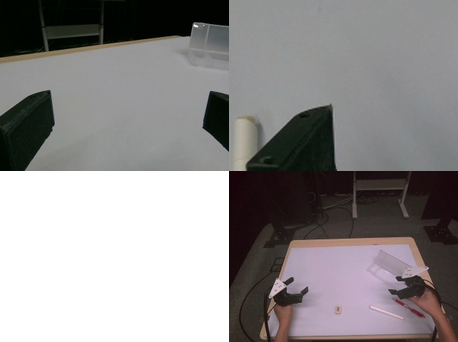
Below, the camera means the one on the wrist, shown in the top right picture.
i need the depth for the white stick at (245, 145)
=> 19.1 centimeters
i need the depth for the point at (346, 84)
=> 21.4 centimeters
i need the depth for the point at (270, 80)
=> 22.5 centimeters
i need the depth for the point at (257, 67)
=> 23.2 centimeters
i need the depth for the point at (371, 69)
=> 21.8 centimeters
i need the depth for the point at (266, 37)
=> 24.7 centimeters
